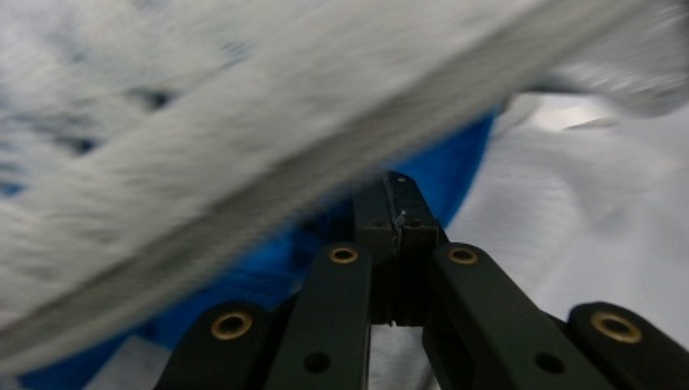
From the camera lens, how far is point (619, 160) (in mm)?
158

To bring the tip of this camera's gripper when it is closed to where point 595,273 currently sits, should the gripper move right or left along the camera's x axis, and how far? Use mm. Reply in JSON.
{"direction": "right", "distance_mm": 84}

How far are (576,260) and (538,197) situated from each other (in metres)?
0.03

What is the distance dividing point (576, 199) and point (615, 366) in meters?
0.11

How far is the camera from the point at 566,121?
0.16 meters

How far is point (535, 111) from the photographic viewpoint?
0.539 feet

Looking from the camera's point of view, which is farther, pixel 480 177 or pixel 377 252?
pixel 480 177

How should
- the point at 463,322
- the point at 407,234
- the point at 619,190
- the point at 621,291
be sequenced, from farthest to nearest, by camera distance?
the point at 619,190 → the point at 621,291 → the point at 407,234 → the point at 463,322

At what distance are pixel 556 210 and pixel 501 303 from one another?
99 mm

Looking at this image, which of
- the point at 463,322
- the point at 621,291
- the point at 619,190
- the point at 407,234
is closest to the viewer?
the point at 463,322

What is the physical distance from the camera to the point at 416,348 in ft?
0.30

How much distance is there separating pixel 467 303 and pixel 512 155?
10.7 cm

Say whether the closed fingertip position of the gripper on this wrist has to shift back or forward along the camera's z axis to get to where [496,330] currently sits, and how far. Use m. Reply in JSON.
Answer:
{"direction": "back", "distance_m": 0.058}

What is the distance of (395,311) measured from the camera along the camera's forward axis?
88 millimetres

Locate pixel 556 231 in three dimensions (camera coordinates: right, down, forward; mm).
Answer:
(82, 14, 136)

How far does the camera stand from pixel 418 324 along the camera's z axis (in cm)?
8.6

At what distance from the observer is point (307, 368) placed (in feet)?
0.17

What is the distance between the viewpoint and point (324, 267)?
2.86 inches

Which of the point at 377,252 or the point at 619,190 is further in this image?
the point at 619,190

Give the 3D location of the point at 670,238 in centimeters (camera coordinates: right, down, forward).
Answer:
(13.3, 1.8, 14.3)

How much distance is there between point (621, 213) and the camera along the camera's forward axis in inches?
5.70

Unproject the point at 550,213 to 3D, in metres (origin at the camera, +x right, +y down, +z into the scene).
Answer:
(0.081, 0.007, 0.138)

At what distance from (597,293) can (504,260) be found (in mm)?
39

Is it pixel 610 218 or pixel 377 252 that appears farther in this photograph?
pixel 610 218

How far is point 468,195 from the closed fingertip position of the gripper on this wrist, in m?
0.04

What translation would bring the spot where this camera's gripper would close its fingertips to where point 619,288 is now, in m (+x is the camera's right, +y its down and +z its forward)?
(0.092, 0.033, 0.018)

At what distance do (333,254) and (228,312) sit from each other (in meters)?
0.03
